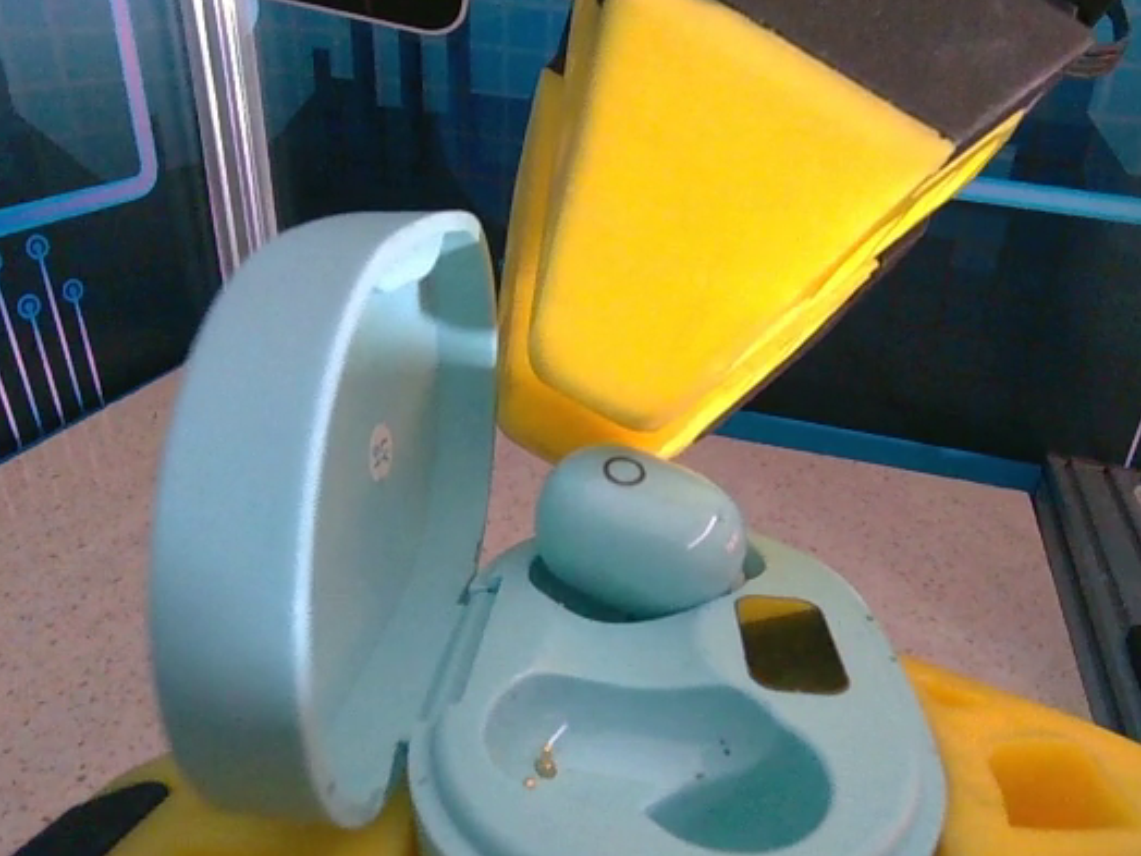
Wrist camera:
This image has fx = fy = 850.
Prompt: To tow the hinged lid toward the nearer side edge of the picture, do you pull it left?
Response: Yes

Prompt: Which of the light blue earbud located at (641, 534) or the hinged lid has the larger y coordinate if y increases upward in the image?
Response: The hinged lid

Prompt: Which of the hinged lid or the light blue earbud located at (641, 534) sits with a smaller gap to the image's upper border?
Response: The hinged lid

Prompt: If the hinged lid gets picked up only if it is not closer to the camera than the light blue earbud located at (641, 534), does the hinged lid get picked up?
Response: No

Prompt: Counting sideways only, which of the hinged lid or the light blue earbud located at (641, 534) sits farther from the right side of the frame?
Response: The hinged lid

Prompt: Suppose a leash fixed at the camera lets a toy go as far as the light blue earbud located at (641, 534) at most. Could the toy get to the hinged lid?
Response: Yes

